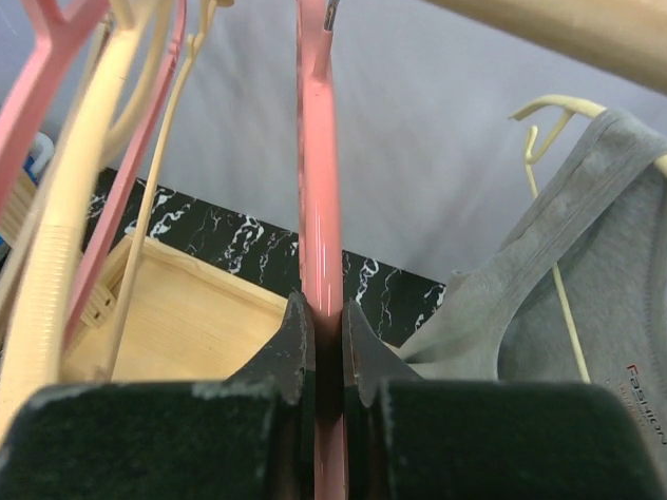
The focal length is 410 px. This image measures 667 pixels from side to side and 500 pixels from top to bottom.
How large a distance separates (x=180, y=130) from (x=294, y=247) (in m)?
0.25

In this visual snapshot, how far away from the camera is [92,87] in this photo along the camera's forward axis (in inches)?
6.00

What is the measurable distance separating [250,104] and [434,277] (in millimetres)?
408

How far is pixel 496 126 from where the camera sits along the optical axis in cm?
43.9

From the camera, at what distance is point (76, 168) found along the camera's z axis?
0.433ft

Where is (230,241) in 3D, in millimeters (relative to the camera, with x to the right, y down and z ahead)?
(-172, -15, 692)

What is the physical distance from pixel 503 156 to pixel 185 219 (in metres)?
0.50

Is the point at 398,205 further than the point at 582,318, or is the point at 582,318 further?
the point at 398,205

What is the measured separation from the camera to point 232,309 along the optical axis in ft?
2.04

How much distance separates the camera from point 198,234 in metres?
0.69

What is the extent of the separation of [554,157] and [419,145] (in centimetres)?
14.7

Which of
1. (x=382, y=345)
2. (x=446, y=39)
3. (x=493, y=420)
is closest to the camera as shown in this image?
(x=493, y=420)

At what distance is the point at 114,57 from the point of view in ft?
0.53

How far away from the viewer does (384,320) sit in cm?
66.0

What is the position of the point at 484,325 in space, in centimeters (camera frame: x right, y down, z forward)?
(11.8, 5.9, 31.9)

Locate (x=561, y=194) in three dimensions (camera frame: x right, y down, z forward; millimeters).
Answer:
(142, -34, 254)

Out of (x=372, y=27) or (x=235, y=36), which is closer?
(x=372, y=27)

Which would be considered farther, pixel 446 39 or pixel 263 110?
pixel 263 110

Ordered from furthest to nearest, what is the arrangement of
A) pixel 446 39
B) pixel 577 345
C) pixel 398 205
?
pixel 398 205
pixel 446 39
pixel 577 345

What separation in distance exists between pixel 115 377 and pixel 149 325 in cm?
7.9

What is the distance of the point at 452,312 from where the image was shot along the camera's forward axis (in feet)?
1.21

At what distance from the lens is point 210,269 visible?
0.60m

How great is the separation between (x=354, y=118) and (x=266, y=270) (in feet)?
0.97
